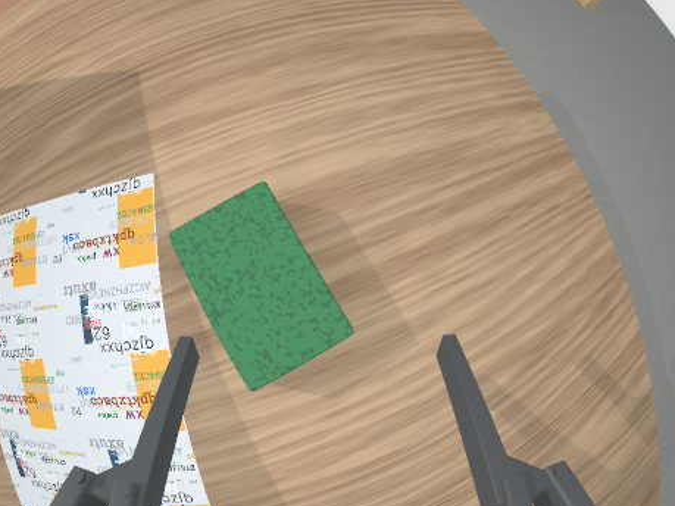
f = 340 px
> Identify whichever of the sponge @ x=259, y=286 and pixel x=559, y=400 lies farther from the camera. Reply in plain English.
Pixel x=559, y=400, it's more distant.
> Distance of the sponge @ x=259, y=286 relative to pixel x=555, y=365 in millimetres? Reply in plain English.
That's roughly 245 millimeters.
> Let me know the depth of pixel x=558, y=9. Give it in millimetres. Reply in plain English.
About 1331 millimeters from the camera.
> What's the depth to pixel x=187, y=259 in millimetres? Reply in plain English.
Pixel x=187, y=259 sits about 189 millimeters away.
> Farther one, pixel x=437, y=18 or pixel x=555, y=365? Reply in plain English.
That would be pixel x=437, y=18.
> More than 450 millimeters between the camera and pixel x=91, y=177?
no
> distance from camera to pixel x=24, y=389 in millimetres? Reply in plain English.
Approximately 181 millimeters.
